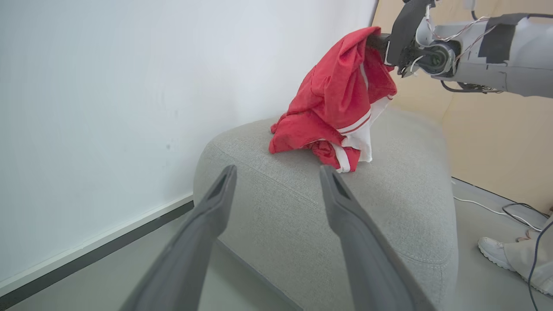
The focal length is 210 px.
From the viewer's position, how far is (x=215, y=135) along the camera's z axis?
658 millimetres

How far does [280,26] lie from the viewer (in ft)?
2.243

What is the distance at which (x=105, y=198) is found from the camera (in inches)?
18.20

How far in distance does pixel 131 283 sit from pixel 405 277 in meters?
0.606

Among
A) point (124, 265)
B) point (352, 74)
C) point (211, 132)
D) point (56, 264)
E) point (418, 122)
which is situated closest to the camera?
point (352, 74)

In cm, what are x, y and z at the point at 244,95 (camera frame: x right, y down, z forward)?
(-10.8, -22.7, 69.1)

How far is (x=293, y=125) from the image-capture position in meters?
0.395

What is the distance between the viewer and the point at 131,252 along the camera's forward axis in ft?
1.729

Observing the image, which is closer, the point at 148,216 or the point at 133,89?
the point at 133,89

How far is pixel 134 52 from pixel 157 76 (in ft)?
0.202

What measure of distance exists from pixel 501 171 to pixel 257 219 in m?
1.563

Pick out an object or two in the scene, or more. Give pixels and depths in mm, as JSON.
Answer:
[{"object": "seat", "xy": [389, 207], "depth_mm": 349}]

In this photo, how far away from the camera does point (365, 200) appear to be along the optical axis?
0.358 metres

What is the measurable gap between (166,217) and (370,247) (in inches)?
26.41

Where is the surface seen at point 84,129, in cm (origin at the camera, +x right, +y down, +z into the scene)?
(-36.8, -6.6, 38.0)

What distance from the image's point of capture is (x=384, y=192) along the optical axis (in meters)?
0.375

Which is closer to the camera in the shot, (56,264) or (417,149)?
(56,264)

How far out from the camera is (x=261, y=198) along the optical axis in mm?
396
